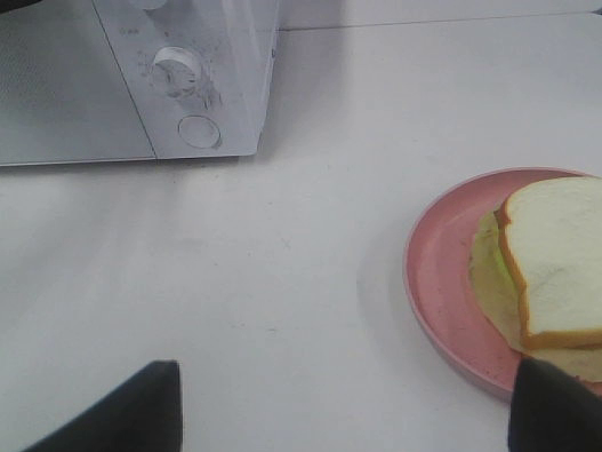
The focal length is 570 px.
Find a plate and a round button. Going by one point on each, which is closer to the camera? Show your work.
Plate: pixel (455, 325), depth ≈ 40.5 cm
Round button: pixel (199, 132), depth ≈ 49.9 cm
Comparison: 40.5 < 49.9
Closer to the camera: plate
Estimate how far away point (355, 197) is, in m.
0.504
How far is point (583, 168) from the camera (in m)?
0.514
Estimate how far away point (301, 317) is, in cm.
42.5
